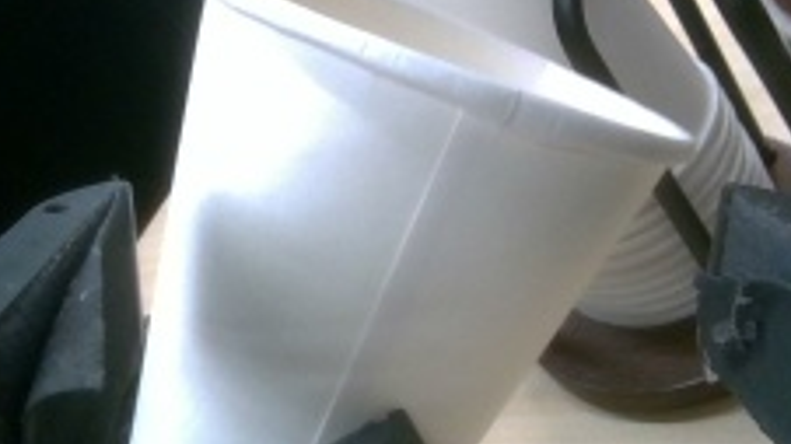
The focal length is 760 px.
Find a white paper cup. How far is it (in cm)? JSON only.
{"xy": [414, 176], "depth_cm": 8.6}
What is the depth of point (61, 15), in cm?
136.0
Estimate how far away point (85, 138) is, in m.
1.38
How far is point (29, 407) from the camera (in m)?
0.07
